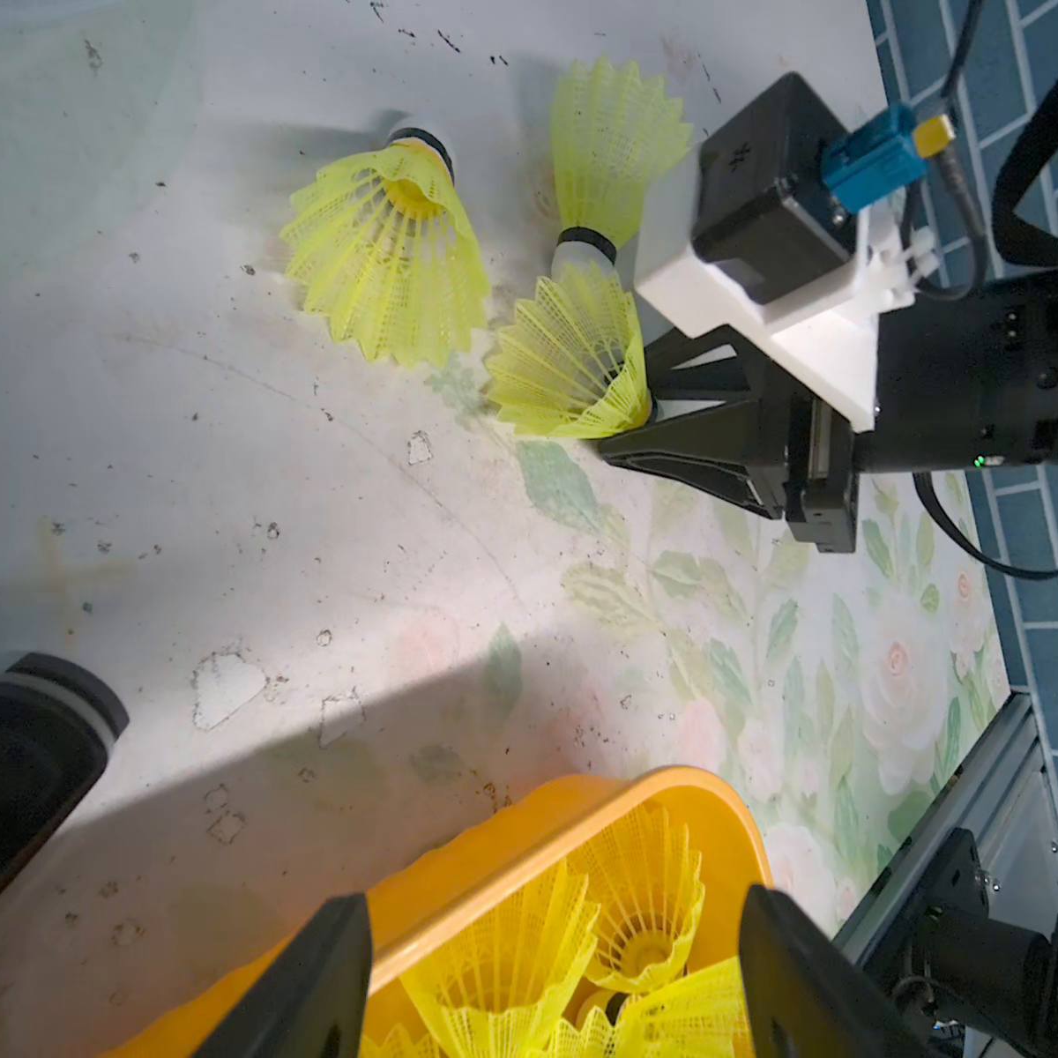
1. Edge to edge, how wide is the shuttlecock at (x=382, y=240)? Tell me briefly.
It's about 57 millimeters across.
2. Report the depth value at the shuttlecock at (x=382, y=240). Tell me briefly.
Around 200 millimeters.
